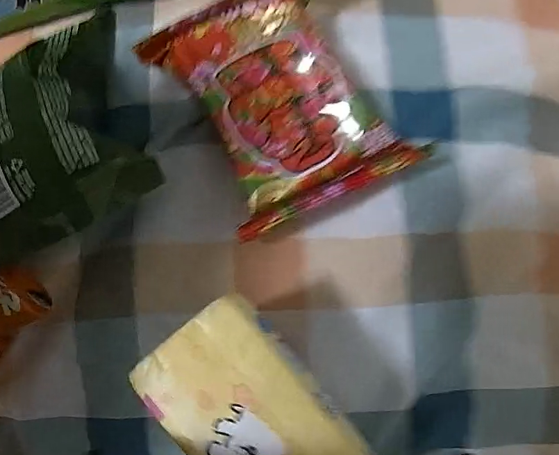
Guess how far the cloth @ [526, 74] is from the lens. Answer in inches. Leave out the unit.
8.0
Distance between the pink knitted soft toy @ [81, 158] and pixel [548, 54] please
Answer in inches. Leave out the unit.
not visible
For this image, determine the depth of pixel [453, 136]. Answer in inches. Leave out the unit.
8.0
